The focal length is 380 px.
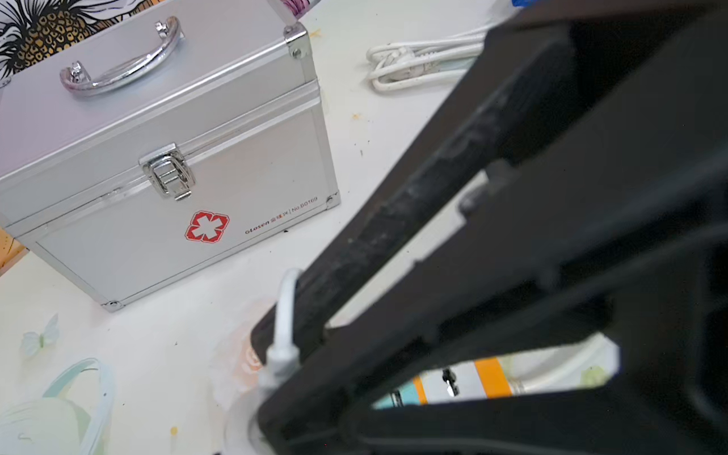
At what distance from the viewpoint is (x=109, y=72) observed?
249mm

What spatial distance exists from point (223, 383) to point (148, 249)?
4.98 inches

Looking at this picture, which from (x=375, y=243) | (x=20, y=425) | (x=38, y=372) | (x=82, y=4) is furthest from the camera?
(x=82, y=4)

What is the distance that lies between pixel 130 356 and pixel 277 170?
0.21 meters

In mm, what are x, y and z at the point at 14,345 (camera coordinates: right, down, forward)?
(-356, 112, 319)

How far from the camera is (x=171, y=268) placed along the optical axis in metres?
0.33

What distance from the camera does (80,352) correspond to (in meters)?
0.31

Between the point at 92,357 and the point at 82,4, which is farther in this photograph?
the point at 82,4

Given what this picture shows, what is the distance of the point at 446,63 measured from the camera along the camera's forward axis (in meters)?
0.48

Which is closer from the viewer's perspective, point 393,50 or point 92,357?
point 92,357

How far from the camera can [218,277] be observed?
0.35 metres

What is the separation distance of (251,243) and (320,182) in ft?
0.28

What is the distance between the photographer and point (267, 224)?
0.35m

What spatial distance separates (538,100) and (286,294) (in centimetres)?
6.0

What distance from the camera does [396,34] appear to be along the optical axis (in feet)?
1.80

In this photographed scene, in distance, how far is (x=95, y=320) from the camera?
0.33 meters

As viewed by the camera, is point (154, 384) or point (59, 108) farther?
point (154, 384)

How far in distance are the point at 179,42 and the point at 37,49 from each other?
9.37 inches

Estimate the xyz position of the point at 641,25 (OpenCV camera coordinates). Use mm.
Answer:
(44, -31, 77)

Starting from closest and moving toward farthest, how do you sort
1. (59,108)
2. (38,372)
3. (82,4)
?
(59,108) < (38,372) < (82,4)

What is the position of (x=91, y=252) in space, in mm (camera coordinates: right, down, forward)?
(-225, 19, 278)

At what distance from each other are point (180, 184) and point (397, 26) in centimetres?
40.4

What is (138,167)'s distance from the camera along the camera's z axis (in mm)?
253
